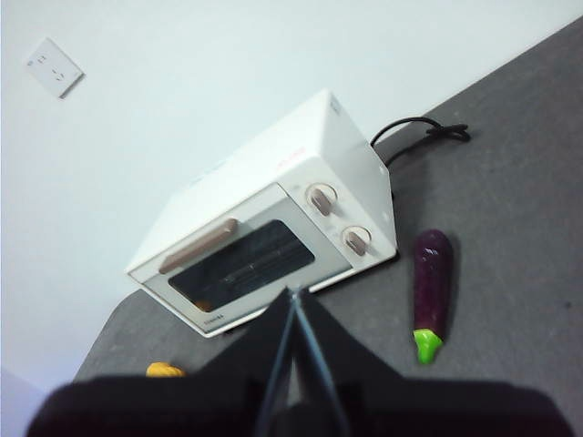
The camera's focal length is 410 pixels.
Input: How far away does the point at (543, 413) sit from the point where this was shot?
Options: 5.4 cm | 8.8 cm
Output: 5.4 cm
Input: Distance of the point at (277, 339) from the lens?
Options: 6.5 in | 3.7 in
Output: 3.7 in
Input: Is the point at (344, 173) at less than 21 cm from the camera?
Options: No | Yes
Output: No
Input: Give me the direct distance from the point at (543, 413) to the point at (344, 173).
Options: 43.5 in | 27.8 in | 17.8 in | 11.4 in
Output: 17.8 in
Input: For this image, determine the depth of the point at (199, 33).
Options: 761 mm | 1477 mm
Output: 761 mm
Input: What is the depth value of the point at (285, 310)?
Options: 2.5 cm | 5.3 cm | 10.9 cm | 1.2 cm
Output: 10.9 cm
